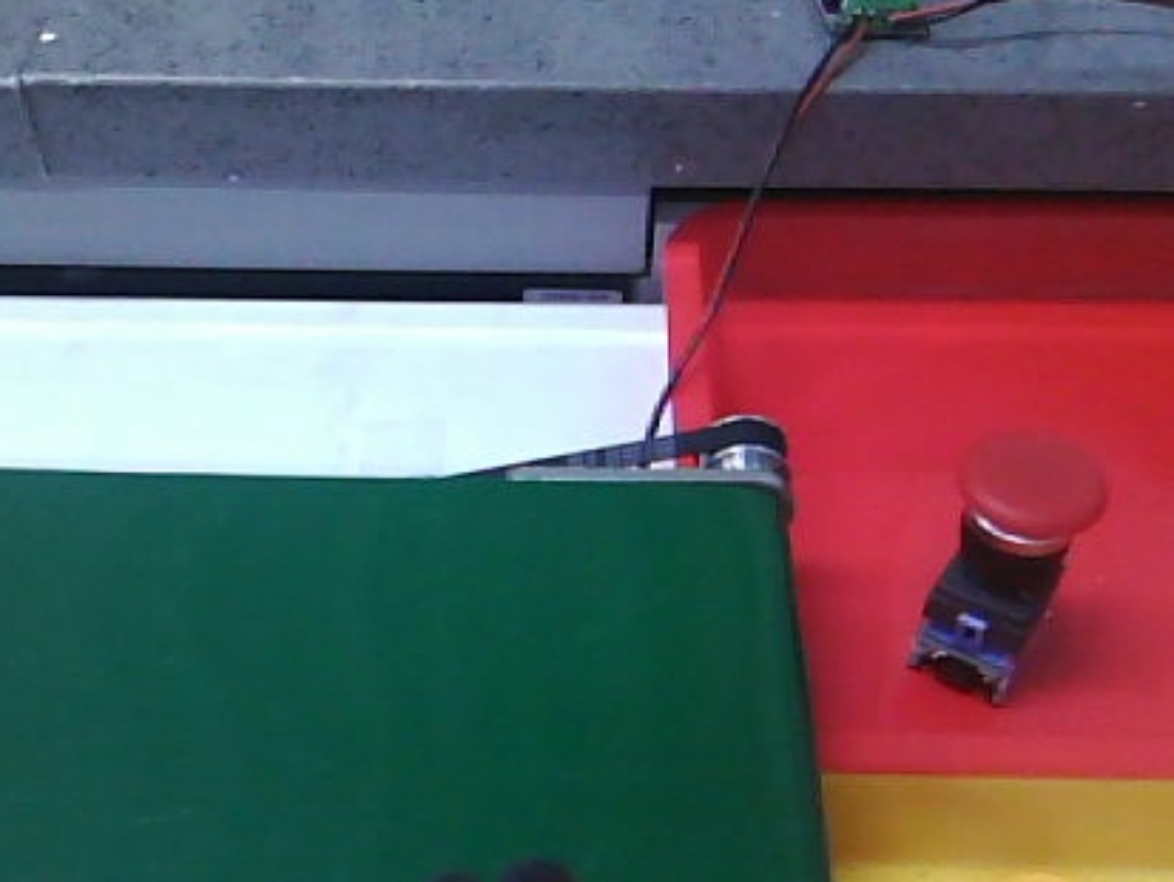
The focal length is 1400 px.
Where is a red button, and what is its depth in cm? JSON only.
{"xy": [1038, 490], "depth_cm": 36.9}
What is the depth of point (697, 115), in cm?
47.9
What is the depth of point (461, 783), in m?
0.329
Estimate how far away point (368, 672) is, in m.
0.350
